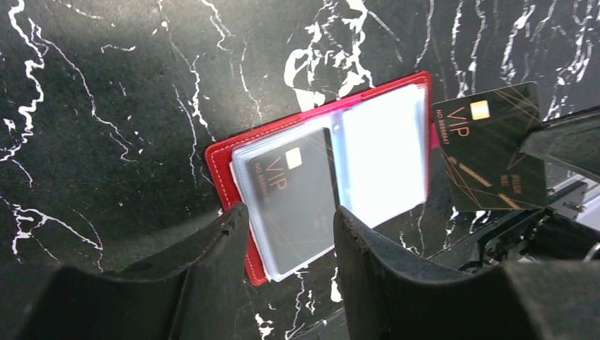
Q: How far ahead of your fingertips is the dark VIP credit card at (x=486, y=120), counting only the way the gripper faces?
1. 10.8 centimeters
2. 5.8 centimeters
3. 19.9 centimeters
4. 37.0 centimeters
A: 2.
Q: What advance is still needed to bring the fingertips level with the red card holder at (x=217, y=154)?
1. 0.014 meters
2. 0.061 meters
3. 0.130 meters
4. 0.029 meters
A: 4.
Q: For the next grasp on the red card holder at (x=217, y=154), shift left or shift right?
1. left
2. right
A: 1.
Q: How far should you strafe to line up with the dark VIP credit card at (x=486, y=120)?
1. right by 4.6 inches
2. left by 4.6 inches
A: 1.
